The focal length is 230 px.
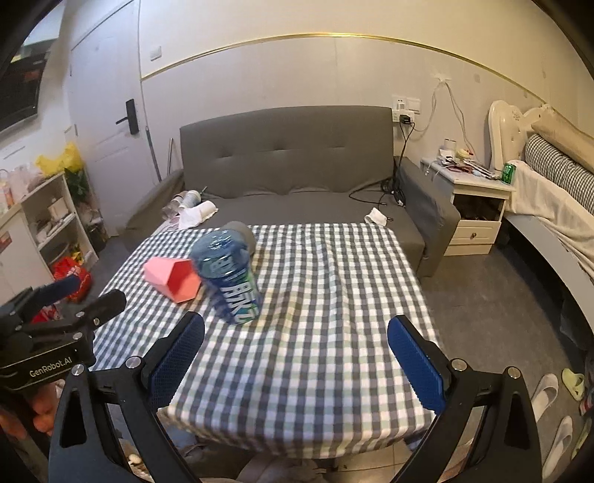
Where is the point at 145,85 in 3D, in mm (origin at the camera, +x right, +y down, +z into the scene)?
(-953, -1030, 914)

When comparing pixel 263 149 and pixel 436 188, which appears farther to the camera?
pixel 263 149

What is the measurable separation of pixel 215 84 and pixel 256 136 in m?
0.427

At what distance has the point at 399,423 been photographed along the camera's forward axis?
0.521 feet

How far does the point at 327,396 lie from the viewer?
0.643 ft

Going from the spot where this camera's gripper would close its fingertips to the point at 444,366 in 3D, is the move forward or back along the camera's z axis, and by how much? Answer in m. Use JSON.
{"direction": "back", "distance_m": 0.067}

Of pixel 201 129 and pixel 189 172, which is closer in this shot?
pixel 201 129

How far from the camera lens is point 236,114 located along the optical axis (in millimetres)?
1007

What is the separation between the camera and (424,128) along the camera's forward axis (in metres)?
1.020

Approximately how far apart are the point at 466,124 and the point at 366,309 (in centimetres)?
141.7

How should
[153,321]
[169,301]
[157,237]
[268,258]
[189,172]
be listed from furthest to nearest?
[189,172] > [157,237] > [268,258] > [169,301] > [153,321]

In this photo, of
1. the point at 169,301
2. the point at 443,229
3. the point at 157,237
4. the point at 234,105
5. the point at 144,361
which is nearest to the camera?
the point at 144,361

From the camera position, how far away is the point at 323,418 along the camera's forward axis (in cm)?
17.6

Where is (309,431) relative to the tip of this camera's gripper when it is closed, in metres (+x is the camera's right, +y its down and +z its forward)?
(0.011, 0.135, 0.037)

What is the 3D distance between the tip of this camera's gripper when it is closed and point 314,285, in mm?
206

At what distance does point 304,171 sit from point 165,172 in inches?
36.67

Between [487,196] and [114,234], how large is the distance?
2.741 meters

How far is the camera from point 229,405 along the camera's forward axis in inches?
7.46

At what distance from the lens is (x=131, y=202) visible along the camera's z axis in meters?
1.411

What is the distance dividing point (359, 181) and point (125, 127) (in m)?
1.574

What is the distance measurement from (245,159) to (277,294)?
96.0cm

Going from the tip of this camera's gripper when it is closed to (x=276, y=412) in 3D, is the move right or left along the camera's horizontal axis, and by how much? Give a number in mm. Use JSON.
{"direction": "left", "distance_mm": 22}

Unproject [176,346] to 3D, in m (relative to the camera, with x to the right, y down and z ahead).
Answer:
(-0.048, 0.039, 0.076)

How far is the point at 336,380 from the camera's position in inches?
8.28

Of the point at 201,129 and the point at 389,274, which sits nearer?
the point at 389,274

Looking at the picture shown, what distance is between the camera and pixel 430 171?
1020 millimetres

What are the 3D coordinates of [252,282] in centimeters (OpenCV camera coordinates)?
(-5.3, 3.8, 26.7)
